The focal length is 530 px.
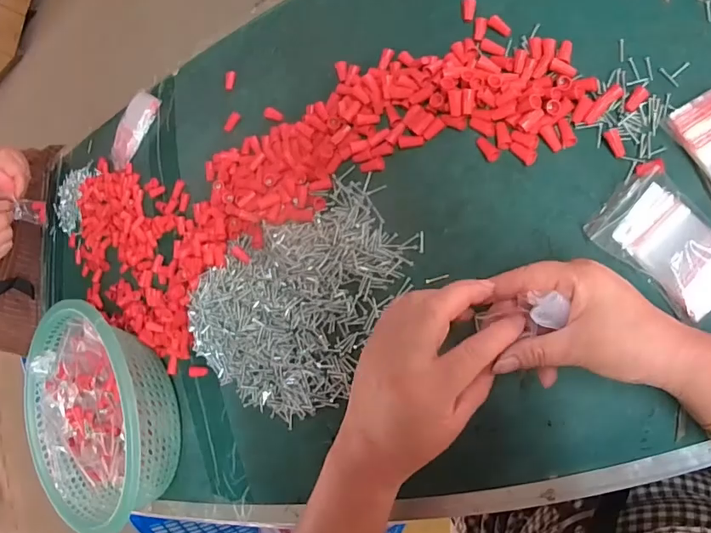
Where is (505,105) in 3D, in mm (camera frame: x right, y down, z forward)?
(120, -130, 396)

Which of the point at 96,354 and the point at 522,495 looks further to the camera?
the point at 96,354

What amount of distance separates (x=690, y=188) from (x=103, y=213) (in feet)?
2.32

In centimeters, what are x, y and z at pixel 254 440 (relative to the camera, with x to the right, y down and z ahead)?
(-10.5, 17.6, 50.4)

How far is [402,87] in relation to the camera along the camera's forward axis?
44.6 centimetres

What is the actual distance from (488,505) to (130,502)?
346mm

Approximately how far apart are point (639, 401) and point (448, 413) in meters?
0.15

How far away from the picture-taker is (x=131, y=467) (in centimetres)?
45.2

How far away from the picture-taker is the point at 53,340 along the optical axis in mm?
591

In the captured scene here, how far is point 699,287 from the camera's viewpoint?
12.01 inches

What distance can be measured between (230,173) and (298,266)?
15.0 cm

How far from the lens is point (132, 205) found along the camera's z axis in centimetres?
64.9

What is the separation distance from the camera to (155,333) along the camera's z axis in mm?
574

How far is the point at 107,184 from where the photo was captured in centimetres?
69.4

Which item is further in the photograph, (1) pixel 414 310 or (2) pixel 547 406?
(2) pixel 547 406

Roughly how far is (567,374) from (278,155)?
13.71 inches

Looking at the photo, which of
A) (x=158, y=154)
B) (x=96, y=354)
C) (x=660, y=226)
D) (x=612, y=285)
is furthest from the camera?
(x=158, y=154)

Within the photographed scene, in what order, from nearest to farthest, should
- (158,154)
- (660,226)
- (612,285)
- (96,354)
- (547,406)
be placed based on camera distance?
(612,285), (660,226), (547,406), (96,354), (158,154)

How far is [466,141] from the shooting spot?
42.1 cm

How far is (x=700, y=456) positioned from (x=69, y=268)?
0.83m

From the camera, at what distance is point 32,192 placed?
85.0cm

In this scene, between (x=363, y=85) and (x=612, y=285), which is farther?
(x=363, y=85)

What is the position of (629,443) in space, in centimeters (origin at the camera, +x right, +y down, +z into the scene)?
(19.5, 13.4, 32.9)
